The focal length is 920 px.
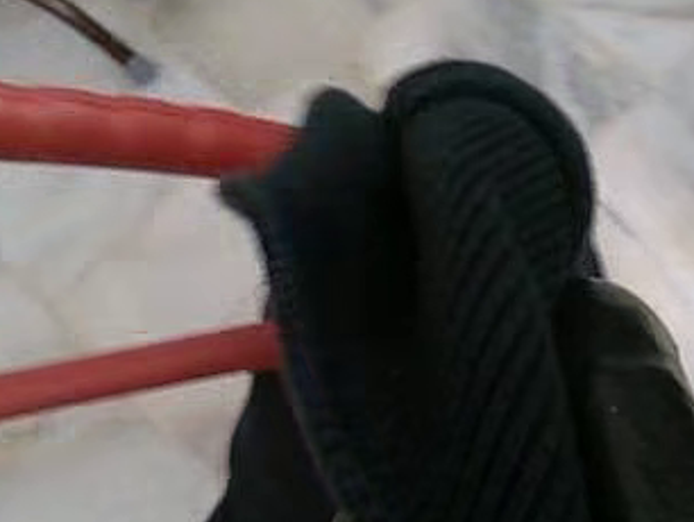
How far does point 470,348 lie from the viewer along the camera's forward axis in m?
0.062

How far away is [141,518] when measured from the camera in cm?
77.9

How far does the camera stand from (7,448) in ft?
2.681

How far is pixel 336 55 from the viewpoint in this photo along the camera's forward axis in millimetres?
988

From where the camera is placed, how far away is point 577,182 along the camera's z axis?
0.274ft

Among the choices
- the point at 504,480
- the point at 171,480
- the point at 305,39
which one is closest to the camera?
the point at 504,480

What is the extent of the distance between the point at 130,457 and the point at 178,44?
0.449 m

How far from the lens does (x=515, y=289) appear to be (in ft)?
0.215

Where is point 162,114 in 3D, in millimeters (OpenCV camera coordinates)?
(-17, -13, 86)

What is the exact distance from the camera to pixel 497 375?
6.0 centimetres

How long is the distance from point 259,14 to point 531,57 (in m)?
0.293

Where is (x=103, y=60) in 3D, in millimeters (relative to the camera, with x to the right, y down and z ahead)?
(-257, -209, 1001)

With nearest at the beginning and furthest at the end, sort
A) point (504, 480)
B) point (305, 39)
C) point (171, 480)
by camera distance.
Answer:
point (504, 480) < point (171, 480) < point (305, 39)

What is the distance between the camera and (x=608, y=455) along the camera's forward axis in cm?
6.0

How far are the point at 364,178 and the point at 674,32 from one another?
1003 mm

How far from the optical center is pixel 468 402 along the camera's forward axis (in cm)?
6.0

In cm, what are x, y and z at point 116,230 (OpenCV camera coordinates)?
(-22.5, -2.8, 91.1)

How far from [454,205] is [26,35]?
104.3cm

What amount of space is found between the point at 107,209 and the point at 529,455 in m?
0.901

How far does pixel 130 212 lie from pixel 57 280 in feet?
0.317

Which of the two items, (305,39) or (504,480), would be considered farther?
(305,39)
